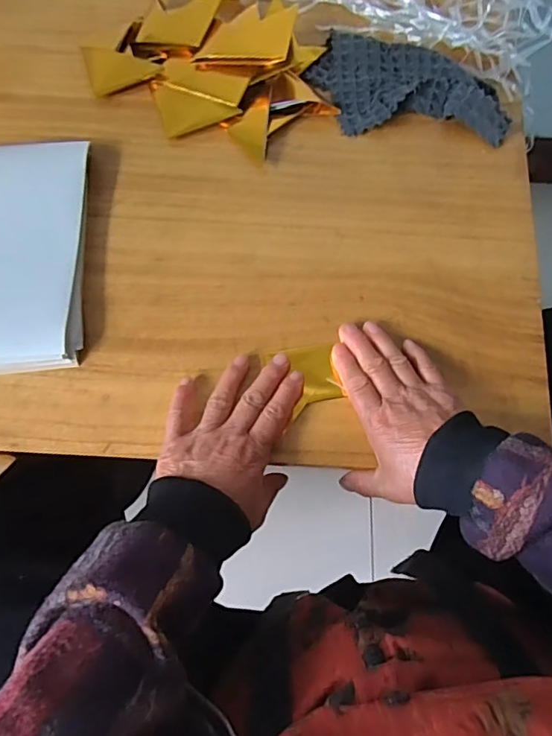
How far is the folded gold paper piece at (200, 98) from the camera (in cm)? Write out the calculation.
Opposite edges: (152, 87), (247, 87)
True size ≈ 9.6 cm
Size in pixels = 247 − 152 = 95 px
Focal length ≈ 520 px
Distance from the camera = focal length × true size ÷ size in pixels = 520 × 9.6 ÷ 95 = 52.5 cm
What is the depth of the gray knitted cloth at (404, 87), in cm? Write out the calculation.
Opposite edges: (302, 77), (508, 116)
True size ≈ 21.2 cm
Size in pixels = √((508 − 302)² + (116 − 77)²) = 210 px
Distance from the camera = focal length × true size ÷ size in pixels = 520 × 21.2 ÷ 210 = 52.5 cm
